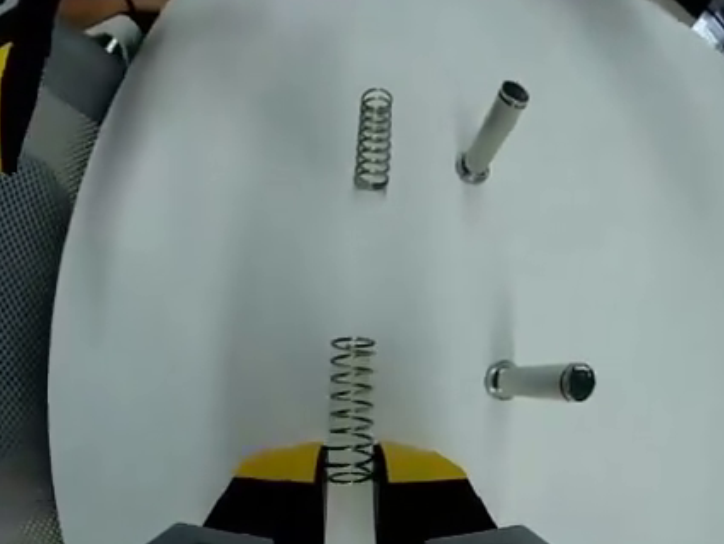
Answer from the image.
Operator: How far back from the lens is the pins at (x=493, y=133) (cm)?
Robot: 13.4 centimeters
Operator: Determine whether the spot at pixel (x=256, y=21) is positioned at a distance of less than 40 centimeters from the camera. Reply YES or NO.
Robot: YES
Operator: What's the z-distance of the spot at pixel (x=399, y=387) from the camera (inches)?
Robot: 5.5 inches
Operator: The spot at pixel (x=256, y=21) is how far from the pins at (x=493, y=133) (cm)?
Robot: 18.1 centimeters
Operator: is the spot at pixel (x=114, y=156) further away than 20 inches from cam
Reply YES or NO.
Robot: NO
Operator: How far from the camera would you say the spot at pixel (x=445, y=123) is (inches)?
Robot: 6.9 inches
